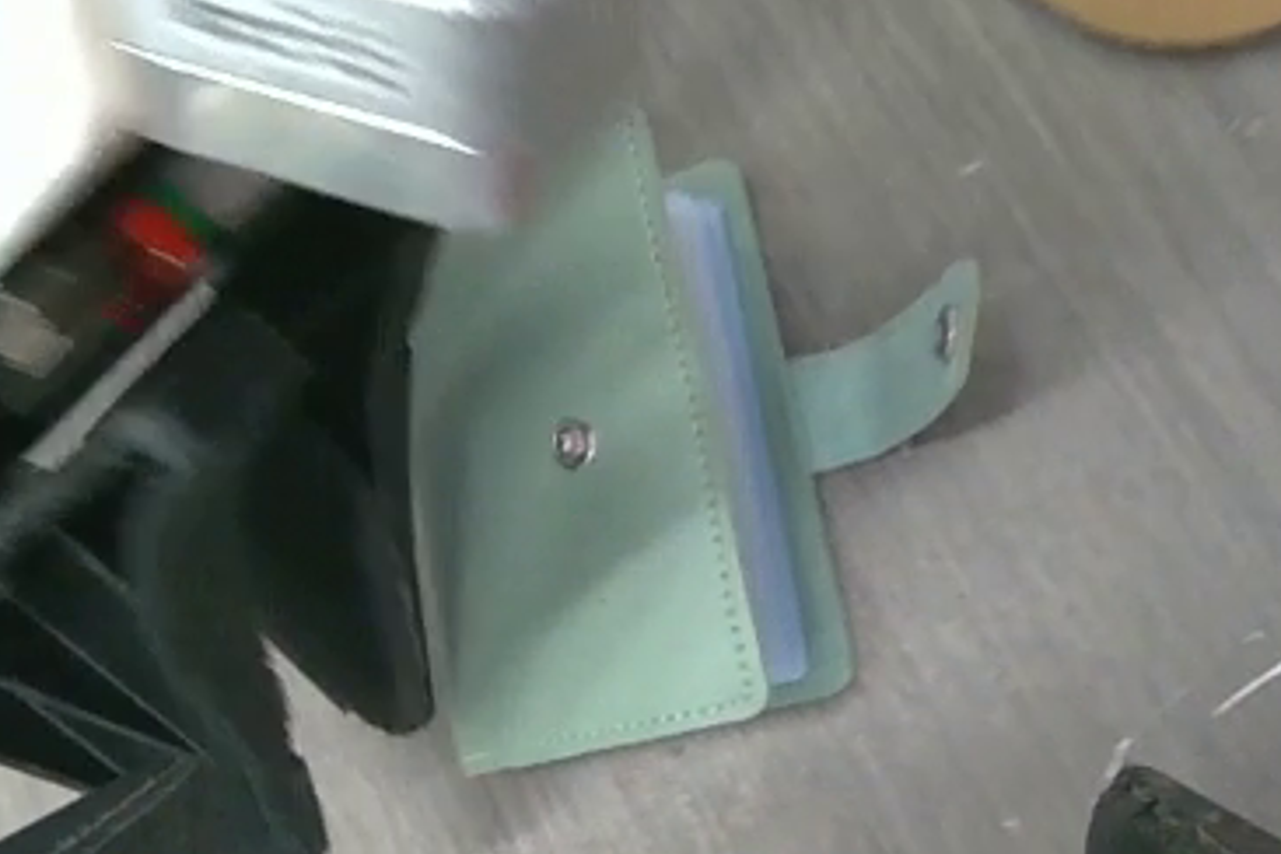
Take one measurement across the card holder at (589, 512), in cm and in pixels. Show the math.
Real span ≈ 11.5 cm
Edge pixels: (528, 763), (746, 195)
Apparent span = √((746 − 528)² + (763 − 195)²) = 608 px
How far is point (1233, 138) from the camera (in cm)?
26.4
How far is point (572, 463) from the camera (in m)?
0.256
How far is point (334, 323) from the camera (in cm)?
21.4
